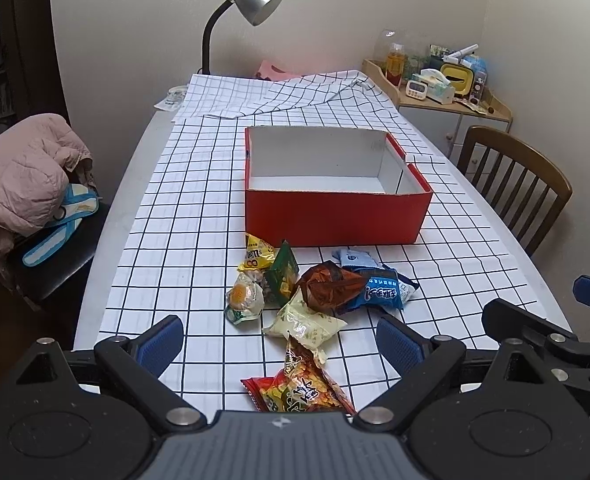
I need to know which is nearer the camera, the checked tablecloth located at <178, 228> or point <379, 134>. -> checked tablecloth located at <178, 228>
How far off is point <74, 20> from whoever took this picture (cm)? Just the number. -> 83.3
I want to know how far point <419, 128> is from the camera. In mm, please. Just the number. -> 1094
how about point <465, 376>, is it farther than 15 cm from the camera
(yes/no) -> no
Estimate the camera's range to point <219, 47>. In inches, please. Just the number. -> 42.7
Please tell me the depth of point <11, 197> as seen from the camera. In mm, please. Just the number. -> 707
